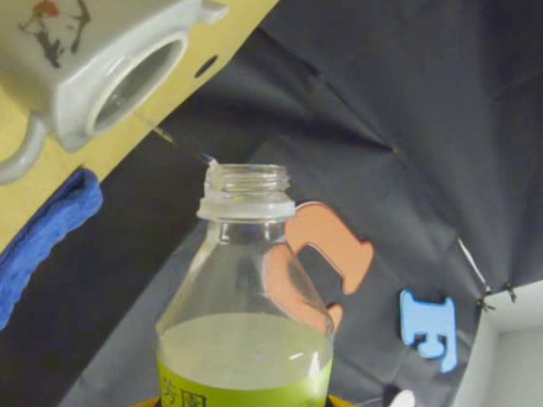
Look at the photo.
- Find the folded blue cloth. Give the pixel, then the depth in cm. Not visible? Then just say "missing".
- (12, 274), 35 centimetres
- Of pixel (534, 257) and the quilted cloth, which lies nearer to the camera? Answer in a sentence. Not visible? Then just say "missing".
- missing
